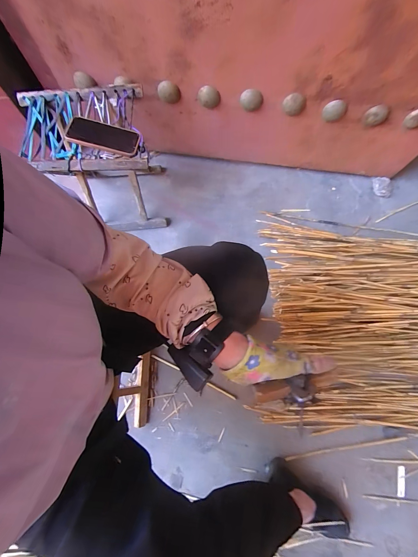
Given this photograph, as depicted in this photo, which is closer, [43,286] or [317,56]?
[43,286]

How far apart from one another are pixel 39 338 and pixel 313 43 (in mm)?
786

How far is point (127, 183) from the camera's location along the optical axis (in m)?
0.93

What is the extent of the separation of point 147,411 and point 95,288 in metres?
0.56

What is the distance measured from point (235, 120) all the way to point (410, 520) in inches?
49.17

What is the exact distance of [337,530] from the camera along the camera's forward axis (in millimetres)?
660

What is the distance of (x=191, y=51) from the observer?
23.92 inches

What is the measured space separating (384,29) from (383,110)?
0.654ft

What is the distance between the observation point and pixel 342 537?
25.99 inches

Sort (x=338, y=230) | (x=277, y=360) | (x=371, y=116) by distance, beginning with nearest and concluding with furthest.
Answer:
(x=277, y=360) < (x=371, y=116) < (x=338, y=230)

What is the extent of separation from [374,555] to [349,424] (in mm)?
321

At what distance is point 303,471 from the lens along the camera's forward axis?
69.0cm

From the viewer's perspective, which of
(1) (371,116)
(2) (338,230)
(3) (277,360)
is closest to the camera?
(3) (277,360)

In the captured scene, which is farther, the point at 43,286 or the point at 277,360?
the point at 277,360

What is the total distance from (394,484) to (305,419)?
0.31 meters

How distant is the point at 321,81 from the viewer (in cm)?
63.2

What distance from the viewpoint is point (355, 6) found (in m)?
0.50

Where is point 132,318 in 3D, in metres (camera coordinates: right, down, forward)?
(-0.143, 0.074, 0.467)

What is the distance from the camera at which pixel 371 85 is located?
62.7cm

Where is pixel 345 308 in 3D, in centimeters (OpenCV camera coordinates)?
(39.0, 8.5, 71.1)

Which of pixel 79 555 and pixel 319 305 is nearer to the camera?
pixel 79 555

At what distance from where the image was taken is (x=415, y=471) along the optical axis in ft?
2.34

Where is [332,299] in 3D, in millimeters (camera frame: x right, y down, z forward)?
(357, 62, 719)
